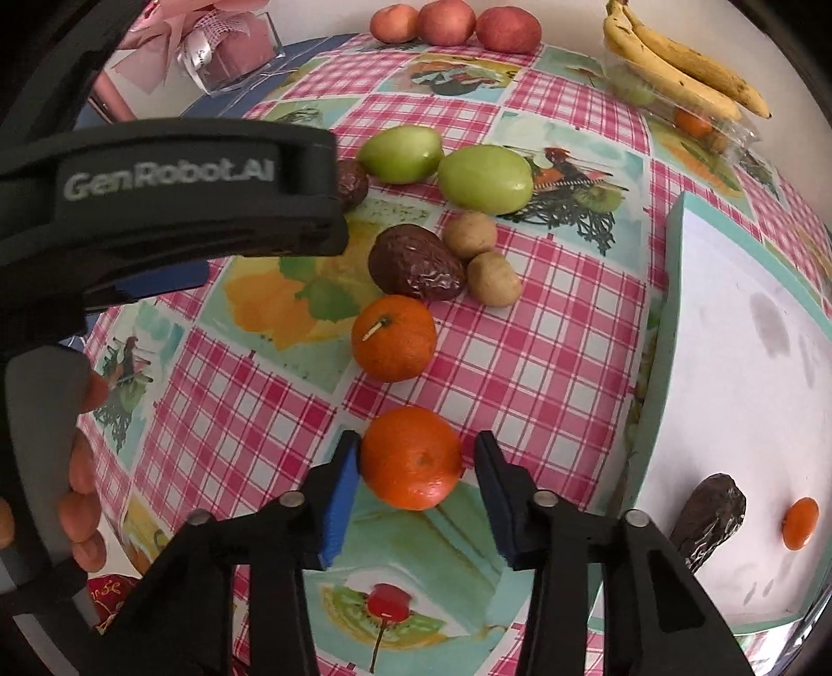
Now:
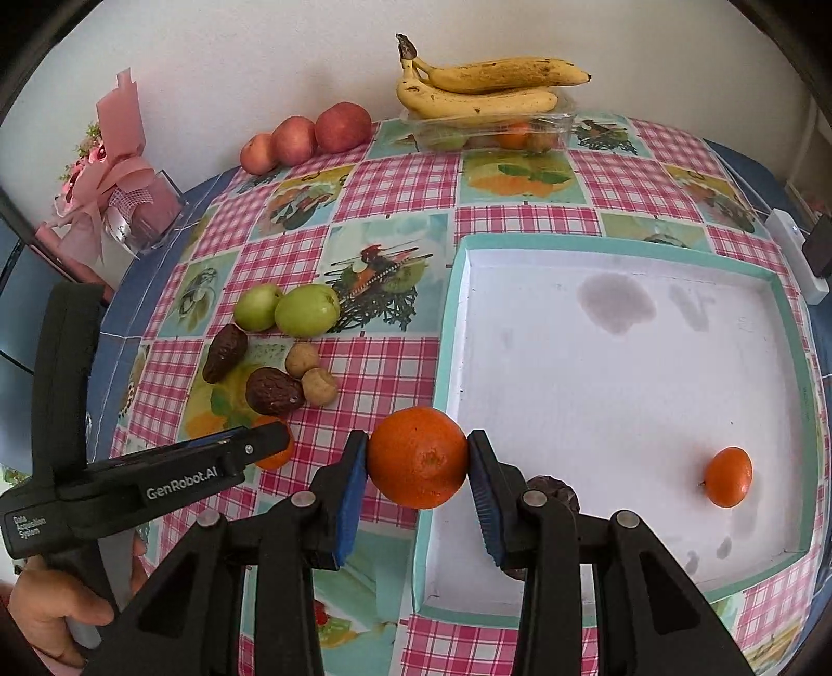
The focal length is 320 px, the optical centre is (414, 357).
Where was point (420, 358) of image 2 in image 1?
[621, 295]
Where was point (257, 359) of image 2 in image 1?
[376, 218]
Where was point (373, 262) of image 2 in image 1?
[560, 165]
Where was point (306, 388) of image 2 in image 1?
[488, 274]
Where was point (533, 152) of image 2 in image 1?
[709, 148]
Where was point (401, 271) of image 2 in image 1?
[595, 189]
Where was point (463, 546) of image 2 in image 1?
hidden
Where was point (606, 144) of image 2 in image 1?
[758, 177]
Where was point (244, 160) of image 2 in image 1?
[375, 23]
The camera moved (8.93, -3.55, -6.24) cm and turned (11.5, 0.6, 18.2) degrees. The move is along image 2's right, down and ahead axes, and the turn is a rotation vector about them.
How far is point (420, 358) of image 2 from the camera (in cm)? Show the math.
Match in image 1: (621, 295)
Lens distortion: too large to triangulate
Depth by eye ~ 20.6 cm
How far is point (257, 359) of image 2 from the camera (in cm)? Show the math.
Match in image 1: (376, 218)
Lens distortion: too large to triangulate
Depth by eye ~ 24.2 cm
